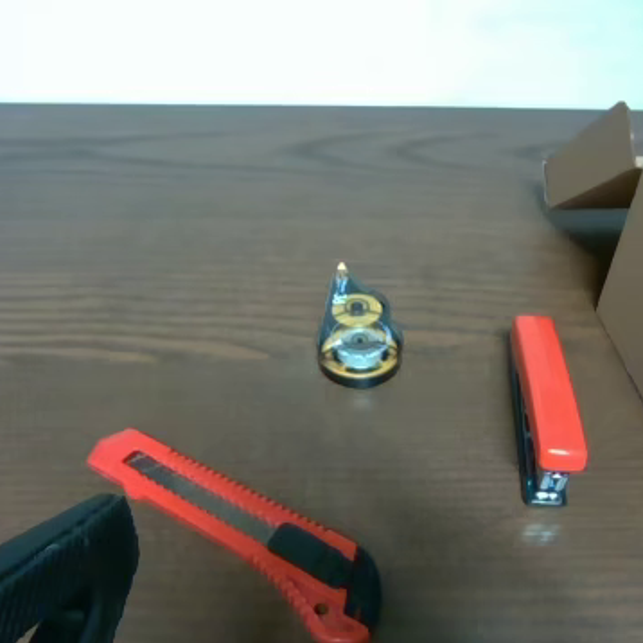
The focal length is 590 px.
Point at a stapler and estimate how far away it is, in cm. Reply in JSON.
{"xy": [550, 431], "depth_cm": 23.9}
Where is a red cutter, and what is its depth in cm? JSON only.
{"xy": [315, 564], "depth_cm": 22.4}
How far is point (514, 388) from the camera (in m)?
0.308
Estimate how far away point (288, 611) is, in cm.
22.1
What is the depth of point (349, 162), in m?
0.490
